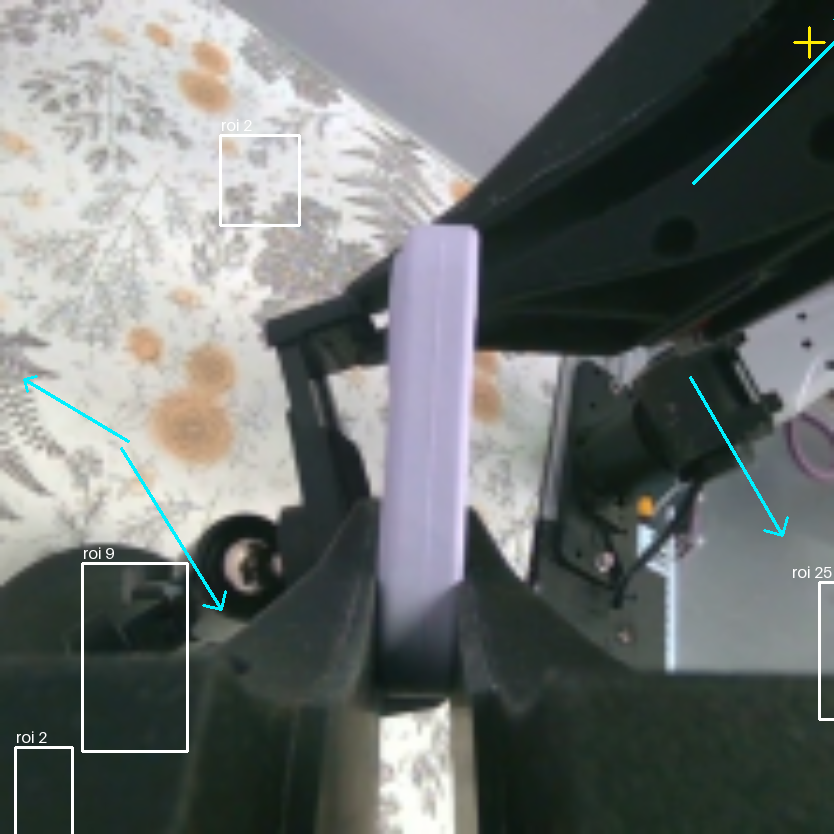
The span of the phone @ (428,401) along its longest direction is 6.8 centimeters.
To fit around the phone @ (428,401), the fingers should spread 1.1 centimeters.
